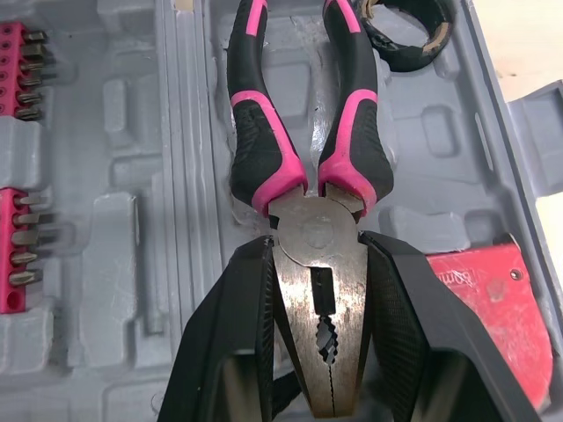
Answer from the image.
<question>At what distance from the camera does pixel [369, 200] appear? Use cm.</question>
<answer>9.6 centimeters</answer>
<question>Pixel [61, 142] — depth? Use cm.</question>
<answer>14.9 centimeters</answer>
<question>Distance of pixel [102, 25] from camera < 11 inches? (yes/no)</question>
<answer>yes</answer>
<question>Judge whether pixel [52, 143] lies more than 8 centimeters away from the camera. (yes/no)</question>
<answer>yes</answer>
